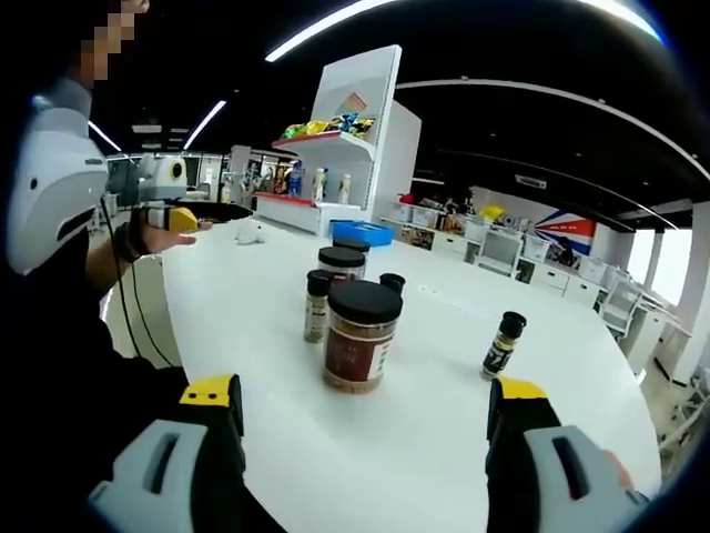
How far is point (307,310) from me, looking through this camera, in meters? Approx. 0.34 m
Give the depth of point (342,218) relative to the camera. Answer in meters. Approx. 1.22 m
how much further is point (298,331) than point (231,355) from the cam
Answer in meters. Approx. 0.10 m
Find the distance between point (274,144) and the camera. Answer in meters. Approx. 1.36 m
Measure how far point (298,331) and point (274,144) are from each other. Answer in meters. Approx. 1.46 m
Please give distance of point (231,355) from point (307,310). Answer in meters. Approx. 0.14 m
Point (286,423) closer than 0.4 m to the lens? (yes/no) Yes
